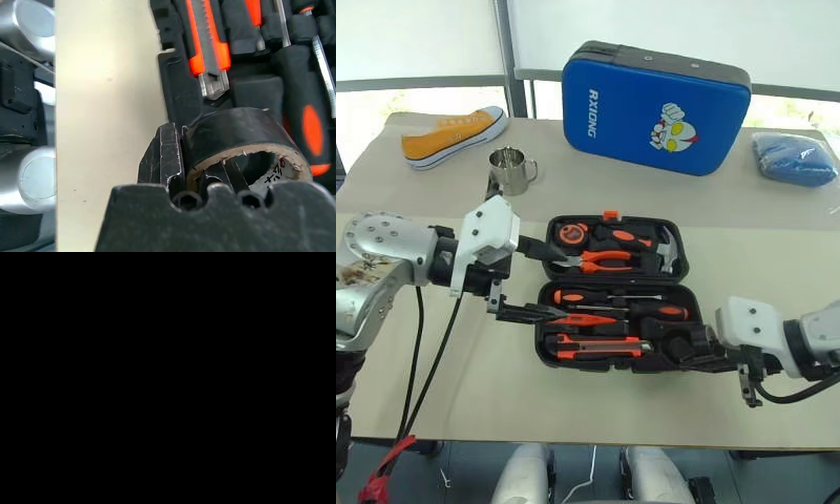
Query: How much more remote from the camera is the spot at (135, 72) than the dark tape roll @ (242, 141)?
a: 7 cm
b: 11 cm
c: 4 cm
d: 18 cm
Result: b
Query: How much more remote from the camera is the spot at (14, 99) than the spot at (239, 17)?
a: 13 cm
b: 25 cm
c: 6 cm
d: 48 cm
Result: a
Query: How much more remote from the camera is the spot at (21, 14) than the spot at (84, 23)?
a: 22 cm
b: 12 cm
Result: b
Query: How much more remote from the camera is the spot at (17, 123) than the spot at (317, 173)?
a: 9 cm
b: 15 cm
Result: b
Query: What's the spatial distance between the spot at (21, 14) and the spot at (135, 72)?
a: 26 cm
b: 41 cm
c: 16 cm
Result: a
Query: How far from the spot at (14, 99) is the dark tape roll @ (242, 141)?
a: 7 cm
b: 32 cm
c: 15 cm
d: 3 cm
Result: b
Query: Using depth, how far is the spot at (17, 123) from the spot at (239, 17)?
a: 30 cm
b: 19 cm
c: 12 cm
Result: a
